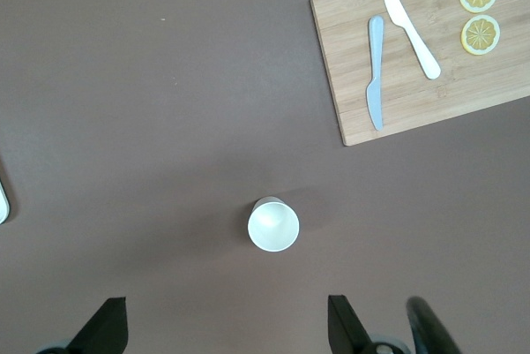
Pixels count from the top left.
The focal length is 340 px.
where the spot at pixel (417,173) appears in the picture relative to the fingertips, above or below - above
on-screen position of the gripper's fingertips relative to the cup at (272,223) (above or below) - below
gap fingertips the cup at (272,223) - 0.42 m
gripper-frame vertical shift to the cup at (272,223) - down by 0.07 m
